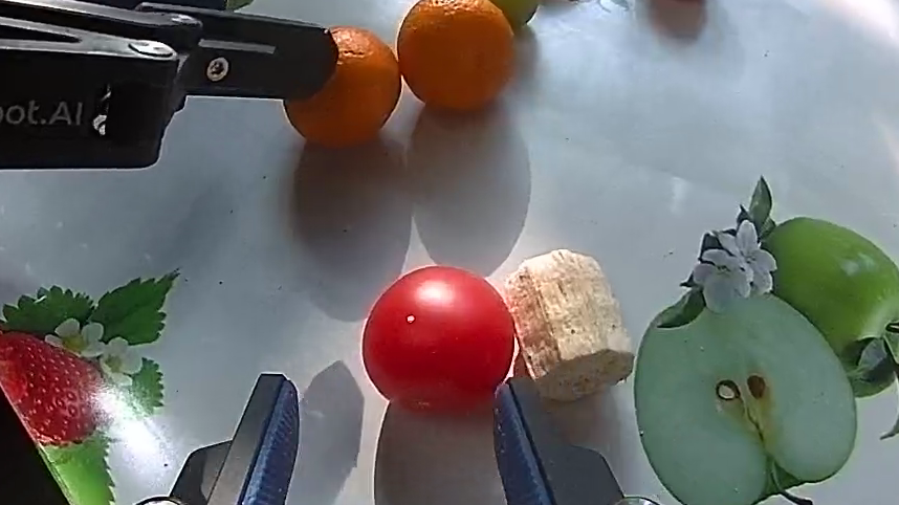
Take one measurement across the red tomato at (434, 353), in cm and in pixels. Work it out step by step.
Real span ≈ 3.1 cm
Edges: (411, 412), (467, 271)
Apparent span = sqrt((467 - 411)^2 + (412 - 271)^2) = 152 px
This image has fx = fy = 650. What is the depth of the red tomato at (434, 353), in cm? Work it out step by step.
Distance = focal length * real span / apparent span = 650 * 3.1 / 152 = 13.3 cm
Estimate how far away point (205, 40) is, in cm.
12.8
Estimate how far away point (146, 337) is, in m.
0.165
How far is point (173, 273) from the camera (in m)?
0.177
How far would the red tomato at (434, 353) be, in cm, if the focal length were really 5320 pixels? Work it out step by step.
Distance = focal length * real span / apparent span = 5320 * 3.1 / 152 = 108.5 cm
